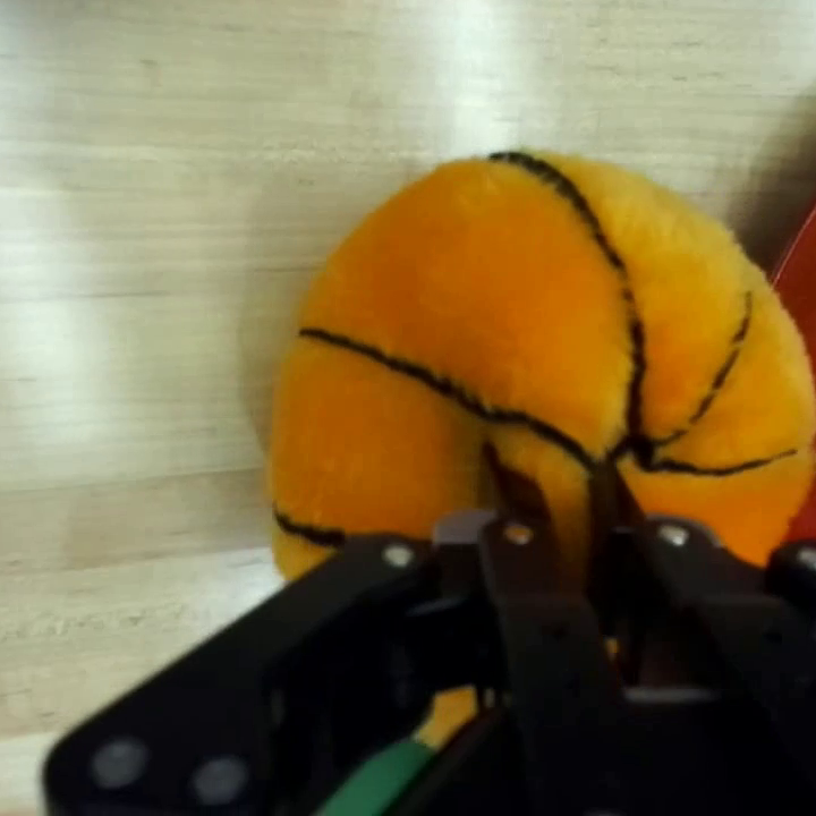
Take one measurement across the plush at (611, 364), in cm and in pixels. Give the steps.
True size ≈ 10.7 cm
Edges: (281, 364), (808, 364)
Size in the image = 808 - 281 = 527 px
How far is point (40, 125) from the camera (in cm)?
20.8
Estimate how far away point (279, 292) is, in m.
0.233
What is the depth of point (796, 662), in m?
0.091
